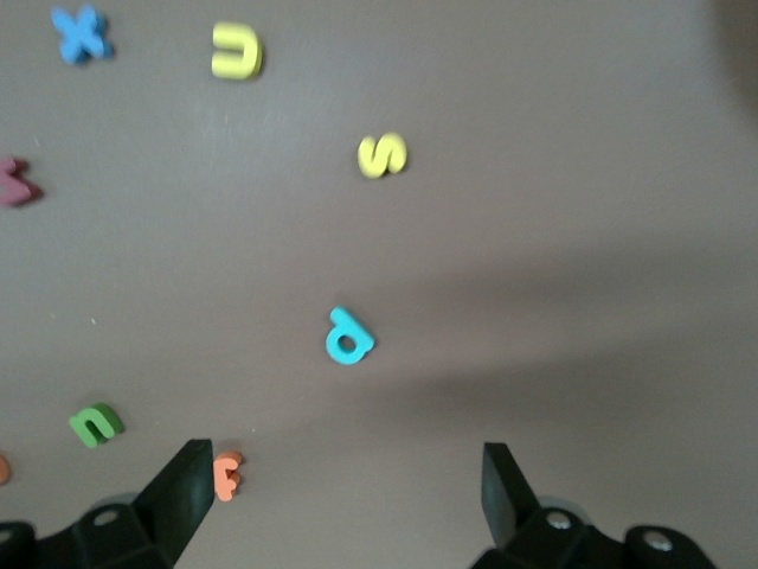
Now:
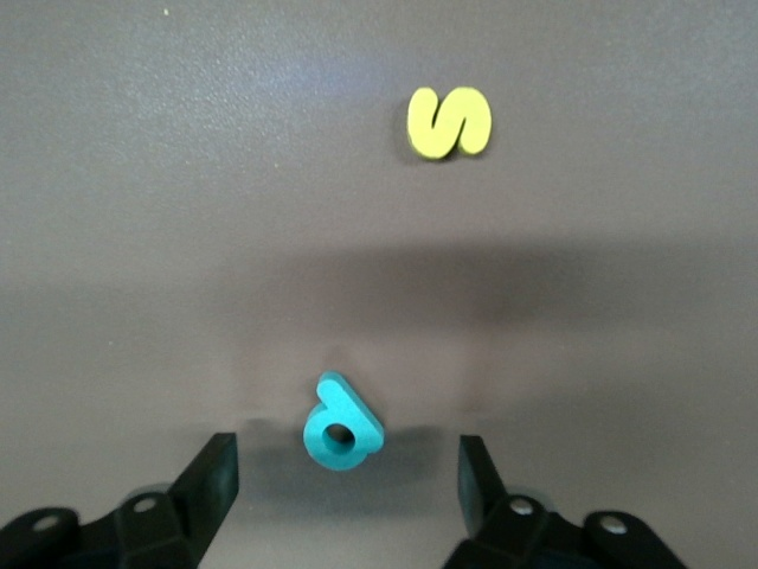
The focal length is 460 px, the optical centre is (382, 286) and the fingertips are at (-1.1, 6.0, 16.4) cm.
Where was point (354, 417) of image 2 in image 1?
[355, 331]
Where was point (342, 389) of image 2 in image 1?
[347, 314]
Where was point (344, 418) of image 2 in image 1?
[349, 331]
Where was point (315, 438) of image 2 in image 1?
[332, 344]
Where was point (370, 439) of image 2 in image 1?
[365, 341]
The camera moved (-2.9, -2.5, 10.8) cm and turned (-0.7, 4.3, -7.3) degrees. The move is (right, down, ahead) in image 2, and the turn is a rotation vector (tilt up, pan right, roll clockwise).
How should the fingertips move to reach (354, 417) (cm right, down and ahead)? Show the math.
In image 1: (355, 331)
Lens distortion: small
With the camera's turn undone = (355, 331) rotated by (0.7, -4.3, 7.3) degrees = (315, 320)
Disparity in y = 320 - 417 = -97 px
Pixels from centre = 320 - 286 = 34 px
Depth = (focal length · move down - pixels from centre · move ahead) / disparity = (460 · (-2.5) - 34 · 10.8) / (-97) = (-1150 - 367.2) / (-97) = -1517.2 / (-97) = 15.6 cm
Right of the camera = (x - centre x) · depth / focal length = (354 - 382) · 15.6 / 460 = -0.9 cm
Down from the camera = (y - centre y) · depth / focal length = (417 - 286) · 15.6 / 460 = 4.4 cm
From the fingertips = (right, down, depth) - fingertips = (-0.9, 4.4, 15.6) - (-1.1, 6.0, 16.4) = (0.2, -1.6, -0.8) cm
Between the fingers? maybe
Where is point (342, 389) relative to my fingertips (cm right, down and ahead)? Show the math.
In image 1: (347, 314)
Lens distortion: small
With the camera's turn undone = (347, 314) rotated by (0.7, -4.3, 7.3) degrees = (309, 302)
Disparity in y = 302 - 389 = -87 px
Pixels from centre = 302 - 286 = 16 px
Depth = (focal length · move down - pixels from centre · move ahead) / disparity = (460 · (-2.5) - 16 · 10.8) / (-87) = (-1150 - 172.8) / (-87) = -1322.8 / (-87) = 15.2 cm
Right of the camera = (x - centre x) · depth / focal length = (342 - 382) · 15.2 / 460 = -1.3 cm
Down from the camera = (y - centre y) · depth / focal length = (389 - 286) · 15.2 / 460 = 3.4 cm
From the fingertips = (right, down, depth) - fingertips = (-1.3, 3.4, 15.2) - (-1.1, 6.0, 16.4) = (-0.2, -2.6, -1.2) cm
Between the fingers? no
